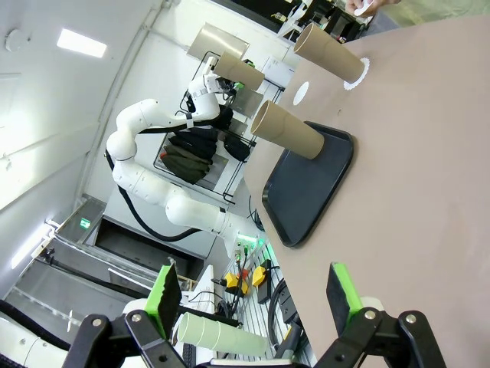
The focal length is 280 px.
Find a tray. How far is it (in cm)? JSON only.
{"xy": [302, 184], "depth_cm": 63.9}
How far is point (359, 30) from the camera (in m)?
2.545
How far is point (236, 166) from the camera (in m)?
4.591
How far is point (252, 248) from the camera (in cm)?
107.6
